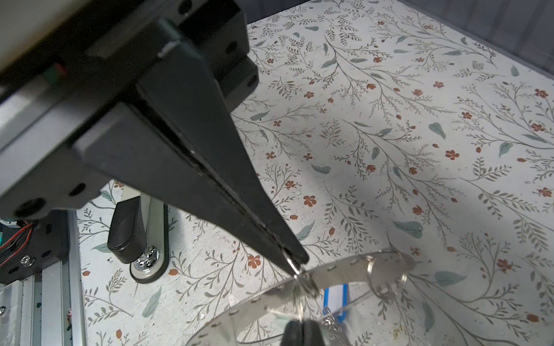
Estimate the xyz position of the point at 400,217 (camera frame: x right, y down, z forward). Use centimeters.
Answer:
(14.6, 4.9, 30.7)

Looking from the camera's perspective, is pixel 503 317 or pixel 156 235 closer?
pixel 503 317

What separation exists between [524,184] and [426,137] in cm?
12.7

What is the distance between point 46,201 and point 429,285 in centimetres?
29.8

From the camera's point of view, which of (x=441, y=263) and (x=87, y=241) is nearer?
(x=441, y=263)

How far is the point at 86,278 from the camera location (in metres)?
0.33

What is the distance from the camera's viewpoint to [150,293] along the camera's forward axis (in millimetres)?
308

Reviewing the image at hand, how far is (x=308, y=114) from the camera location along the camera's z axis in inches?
17.07

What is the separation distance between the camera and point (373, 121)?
0.40 meters

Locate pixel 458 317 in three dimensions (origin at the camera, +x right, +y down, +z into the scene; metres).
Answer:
(0.173, 0.129, 0.238)

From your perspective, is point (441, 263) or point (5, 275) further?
point (5, 275)

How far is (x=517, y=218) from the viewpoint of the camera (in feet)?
0.92

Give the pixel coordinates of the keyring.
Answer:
(224, 329)

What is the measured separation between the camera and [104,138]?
8.2 cm

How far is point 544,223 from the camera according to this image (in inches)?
10.71

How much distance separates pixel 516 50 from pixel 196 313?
650 mm

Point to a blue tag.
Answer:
(335, 302)

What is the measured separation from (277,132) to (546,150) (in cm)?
36.6

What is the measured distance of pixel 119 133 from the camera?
8.3 cm
